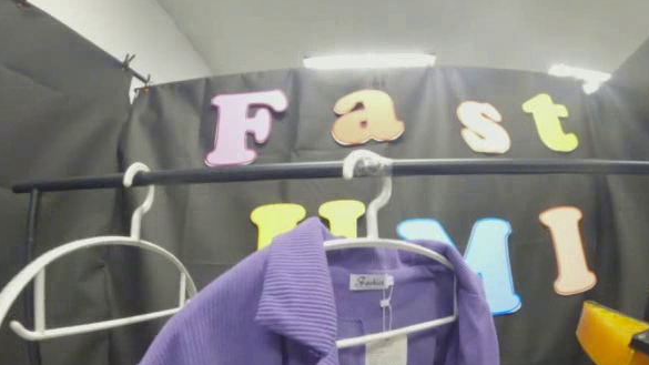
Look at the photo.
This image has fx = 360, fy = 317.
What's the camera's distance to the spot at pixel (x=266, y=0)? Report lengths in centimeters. about 219.3 cm
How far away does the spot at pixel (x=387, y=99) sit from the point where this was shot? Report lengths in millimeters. about 1166 mm
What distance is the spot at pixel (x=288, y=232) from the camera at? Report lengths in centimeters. about 26.5 cm
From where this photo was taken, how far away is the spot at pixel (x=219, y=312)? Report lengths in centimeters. about 21.6 cm
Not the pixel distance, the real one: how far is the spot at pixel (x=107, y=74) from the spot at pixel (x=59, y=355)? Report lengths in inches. about 46.2 in
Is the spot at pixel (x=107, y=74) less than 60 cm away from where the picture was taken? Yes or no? no
